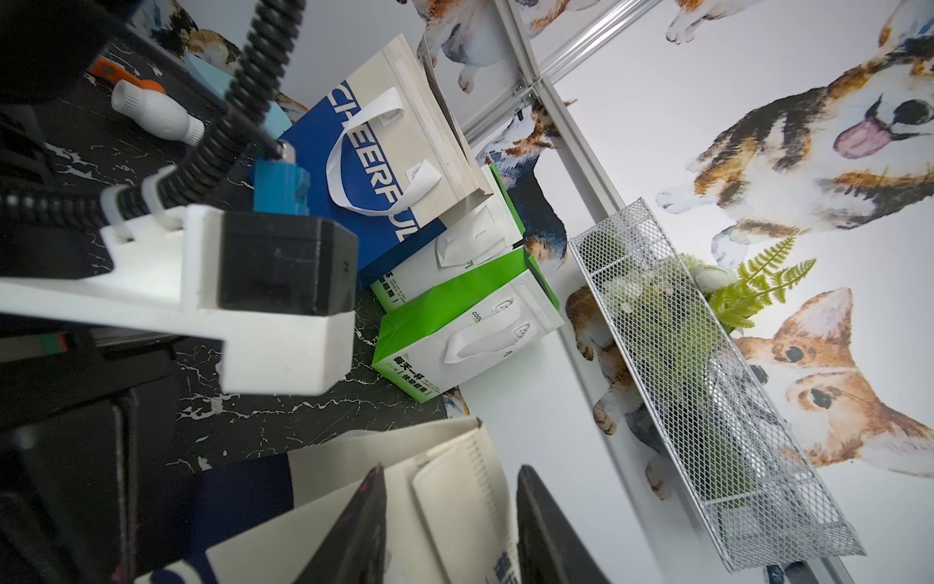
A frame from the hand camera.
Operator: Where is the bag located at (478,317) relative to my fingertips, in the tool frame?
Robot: right by 29 millimeters / down by 126 millimeters / forward by 308 millimeters
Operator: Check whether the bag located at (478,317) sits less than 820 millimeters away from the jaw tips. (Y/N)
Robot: Y
